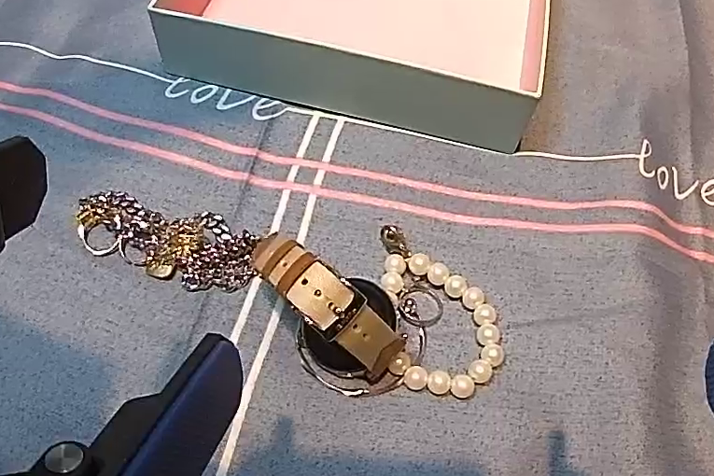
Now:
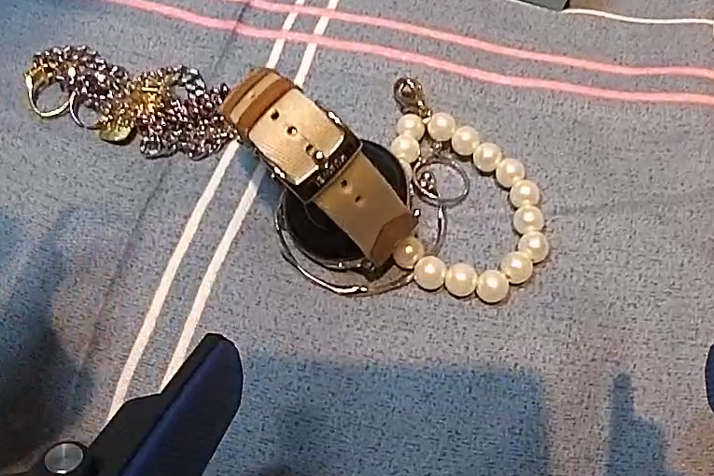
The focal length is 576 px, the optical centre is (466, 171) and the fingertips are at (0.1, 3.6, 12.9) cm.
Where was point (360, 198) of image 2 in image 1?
[366, 335]
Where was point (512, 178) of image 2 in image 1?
[475, 303]
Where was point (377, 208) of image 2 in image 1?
[377, 339]
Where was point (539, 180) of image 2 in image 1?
[495, 302]
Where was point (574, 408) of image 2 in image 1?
[526, 472]
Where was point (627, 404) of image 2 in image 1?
[567, 468]
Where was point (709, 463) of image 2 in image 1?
out of view
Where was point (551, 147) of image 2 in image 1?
[504, 274]
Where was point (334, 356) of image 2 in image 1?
[348, 441]
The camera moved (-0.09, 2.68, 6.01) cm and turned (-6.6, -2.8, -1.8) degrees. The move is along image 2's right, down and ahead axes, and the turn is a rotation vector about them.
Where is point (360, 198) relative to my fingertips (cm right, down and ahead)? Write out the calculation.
In image 1: (366, 335)
Lens distortion: too large to triangulate
Depth ≈ 14.0 cm
Right of the camera = (x − centre x) × depth ÷ focal length = (360 − 466) × 14.0 ÷ 576 = -2.6 cm
Down from the camera = (y − centre y) × depth ÷ focal length = (198 − 171) × 14.0 ÷ 576 = 0.7 cm
From the fingertips = (right, down, depth) − fingertips = (-2.6, 0.7, 14.0) − (0.1, 3.6, 12.9) = (-2.7, -2.9, 1.1) cm
Between the fingers? no
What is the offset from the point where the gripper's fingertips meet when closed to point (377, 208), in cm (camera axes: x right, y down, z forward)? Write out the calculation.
In image 1: (377, 339)
Lens distortion: too large to triangulate
Depth ≈ 14.5 cm
Right of the camera = (x − centre x) × depth ÷ focal length = (377 − 466) × 14.5 ÷ 576 = -2.2 cm
Down from the camera = (y − centre y) × depth ÷ focal length = (208 − 171) × 14.5 ÷ 576 = 0.9 cm
From the fingertips = (right, down, depth) − fingertips = (-2.2, 0.9, 14.5) − (0.1, 3.6, 12.9) = (-2.3, -2.7, 1.6) cm
Between the fingers? no
